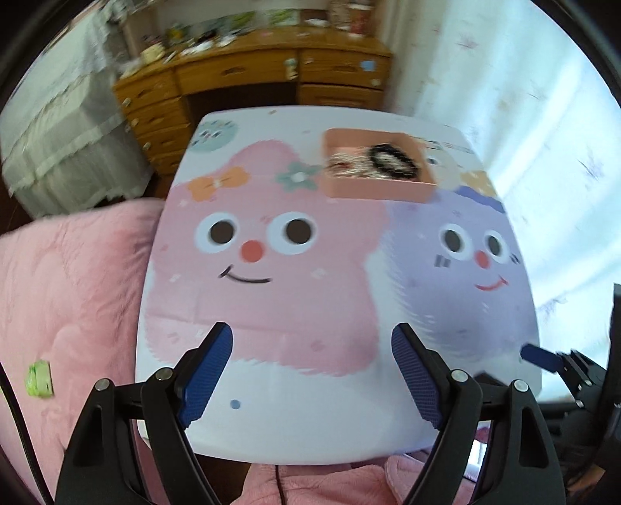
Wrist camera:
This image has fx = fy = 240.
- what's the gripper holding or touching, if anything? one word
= Nothing
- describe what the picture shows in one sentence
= Black gripper arms with blue pads reach over a white table printed with smiling pink and purple cartoon characters, with a small tray of beaded items on it, a wooden desk behind, pink plush fabric to the left and a pale curtain to the right.
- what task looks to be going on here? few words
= Possibly sorting or picking up jewelry
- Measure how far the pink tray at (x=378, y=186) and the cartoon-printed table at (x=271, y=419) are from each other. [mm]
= 343
